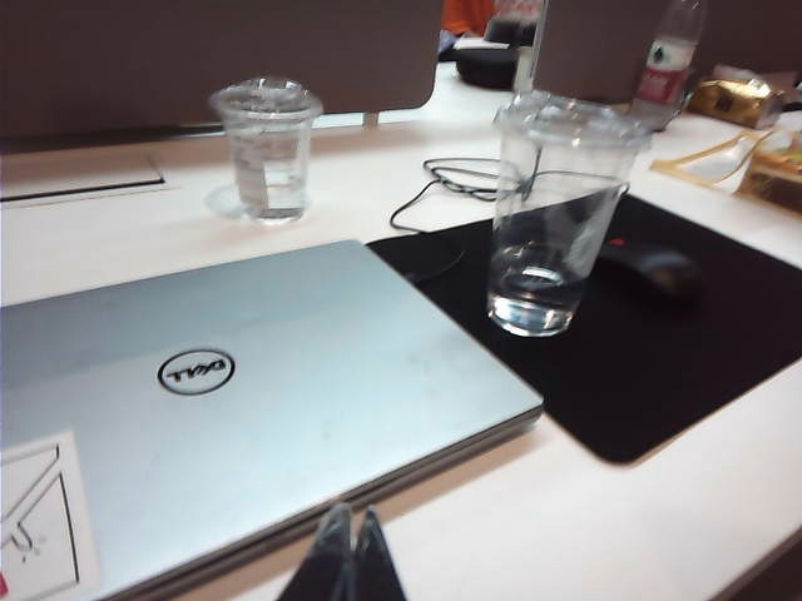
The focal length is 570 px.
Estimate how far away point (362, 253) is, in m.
0.455
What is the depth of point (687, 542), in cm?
27.4
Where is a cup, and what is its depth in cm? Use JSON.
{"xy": [569, 150], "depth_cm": 32.2}
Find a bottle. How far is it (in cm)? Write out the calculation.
Position in the image: (658, 97)
Edge pixels: (649, 55), (688, 68)
Size in the image = sqrt((688 - 649)^2 + (68 - 55)^2) = 41 px
True size ≈ 6.3 cm
Depth = focal length * true size / size in the image = 570 * 6.3 / 41 = 87.6 cm
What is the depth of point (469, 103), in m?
1.002
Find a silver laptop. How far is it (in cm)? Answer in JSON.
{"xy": [209, 403], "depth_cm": 29.8}
